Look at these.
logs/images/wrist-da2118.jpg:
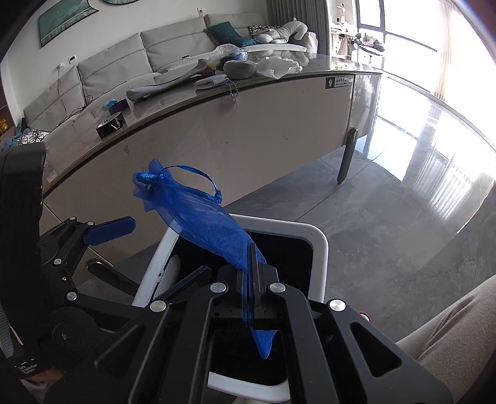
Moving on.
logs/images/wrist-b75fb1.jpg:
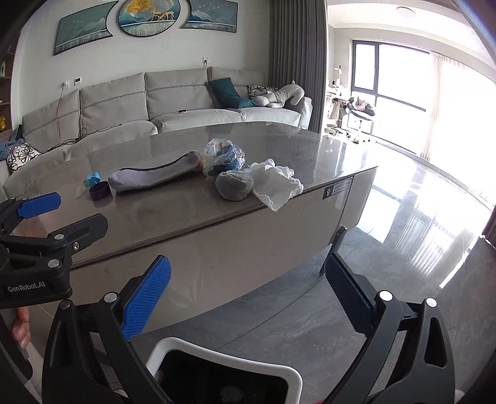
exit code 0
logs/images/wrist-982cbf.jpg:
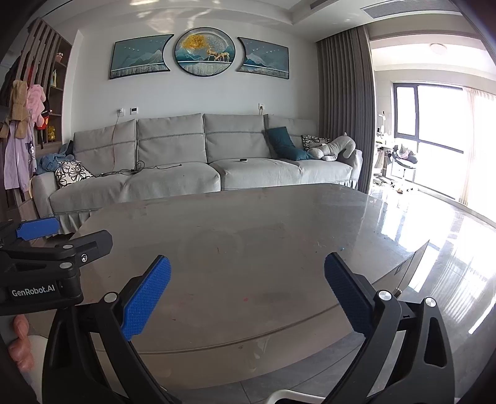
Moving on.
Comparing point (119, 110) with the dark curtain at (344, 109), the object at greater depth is the dark curtain at (344, 109).
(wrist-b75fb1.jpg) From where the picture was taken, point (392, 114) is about 101 inches away.
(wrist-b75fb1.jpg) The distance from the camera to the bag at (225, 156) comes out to 12 inches.
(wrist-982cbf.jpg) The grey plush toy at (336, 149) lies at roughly 77 inches from the camera.
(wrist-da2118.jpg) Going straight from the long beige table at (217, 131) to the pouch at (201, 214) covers 8 inches.
